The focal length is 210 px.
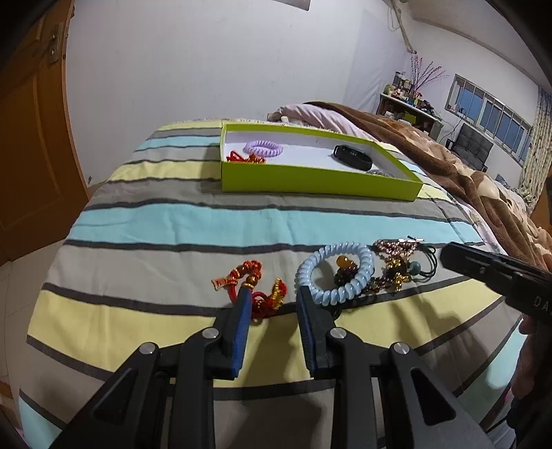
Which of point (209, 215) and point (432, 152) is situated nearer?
point (209, 215)

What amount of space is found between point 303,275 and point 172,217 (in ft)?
0.402

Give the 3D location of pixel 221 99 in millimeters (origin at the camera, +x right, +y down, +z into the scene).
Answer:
(-313, -845, 1075)

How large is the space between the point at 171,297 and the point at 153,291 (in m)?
0.015

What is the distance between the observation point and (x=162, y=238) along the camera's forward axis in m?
0.157

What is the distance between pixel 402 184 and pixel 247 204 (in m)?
0.206

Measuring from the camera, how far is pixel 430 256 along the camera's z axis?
0.184m

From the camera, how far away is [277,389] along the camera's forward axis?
9.4cm

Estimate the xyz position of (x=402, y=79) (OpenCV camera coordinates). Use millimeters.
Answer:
(1600, -1942, 1684)

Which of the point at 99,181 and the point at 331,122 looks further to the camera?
the point at 99,181

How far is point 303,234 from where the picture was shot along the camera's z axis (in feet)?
0.602

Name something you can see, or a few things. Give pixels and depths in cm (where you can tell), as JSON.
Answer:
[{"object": "light blue spiral bracelet", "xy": [340, 273]}, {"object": "striped bedspread", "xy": [173, 221], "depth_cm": 17.1}, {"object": "red knotted charm", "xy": [262, 305], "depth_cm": 12.3}]

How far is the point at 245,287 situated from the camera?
0.119m

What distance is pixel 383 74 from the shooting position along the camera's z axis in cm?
158.5

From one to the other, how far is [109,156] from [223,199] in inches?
47.12

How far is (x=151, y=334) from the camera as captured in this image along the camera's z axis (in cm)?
10.3

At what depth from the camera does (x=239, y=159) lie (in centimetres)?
23.7

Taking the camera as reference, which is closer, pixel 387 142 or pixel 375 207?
pixel 375 207
